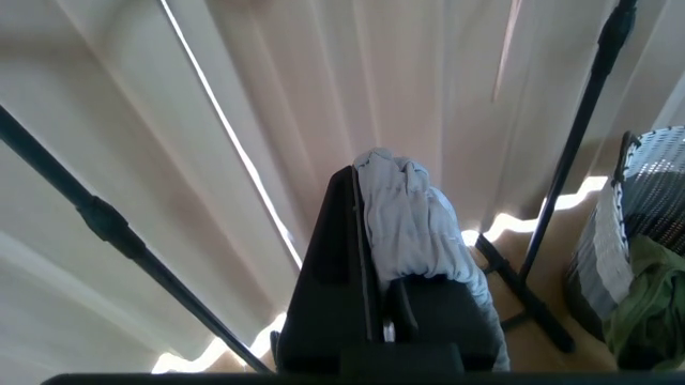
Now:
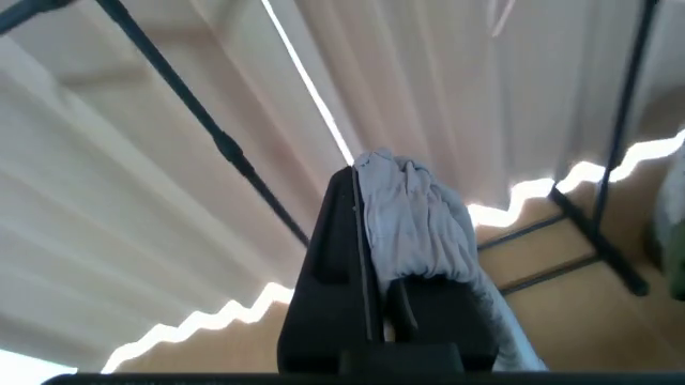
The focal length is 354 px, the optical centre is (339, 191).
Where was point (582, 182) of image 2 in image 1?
[505, 230]
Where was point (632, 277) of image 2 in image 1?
[560, 334]
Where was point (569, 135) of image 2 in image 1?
[498, 189]
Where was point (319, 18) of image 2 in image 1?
[247, 49]
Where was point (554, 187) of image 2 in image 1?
[482, 236]
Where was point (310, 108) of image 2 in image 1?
[231, 157]
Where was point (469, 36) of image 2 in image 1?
[416, 87]
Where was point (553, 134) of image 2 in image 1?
[484, 188]
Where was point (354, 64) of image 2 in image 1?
[288, 107]
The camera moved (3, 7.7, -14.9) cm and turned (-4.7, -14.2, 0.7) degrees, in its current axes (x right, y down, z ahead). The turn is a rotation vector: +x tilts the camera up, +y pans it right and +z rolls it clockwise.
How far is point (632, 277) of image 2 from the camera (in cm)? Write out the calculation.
In image 1: (560, 334)
Lens distortion: small
With the camera's turn undone = (560, 334) rotated by (4.7, 14.2, -0.7) degrees = (699, 325)
Parallax in x = 699 − 632 = 67 px
Pixels from centre = 699 − 339 = 360 px
Depth = (focal length × move right − pixels from centre × move ahead) ÷ parallax = (354 × 3 − 360 × (-14.9)) ÷ 67 = (1062 − (-5364)) ÷ 67 = 6426 ÷ 67 = 95.9 cm
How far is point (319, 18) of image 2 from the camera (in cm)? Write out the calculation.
In image 1: (247, 49)
Lens distortion: small
With the camera's turn undone = (247, 49) rotated by (4.7, 14.2, -0.7) degrees = (333, 20)
Parallax in x = 333 − 319 = 14 px
Pixels from centre = 333 − 339 = -6 px
Depth = (focal length × move right − pixels from centre × move ahead) ÷ parallax = (354 × 3 − (-6) × (-14.9)) ÷ 14 = (1062 − 89.4) ÷ 14 = 972.6 ÷ 14 = 69.5 cm
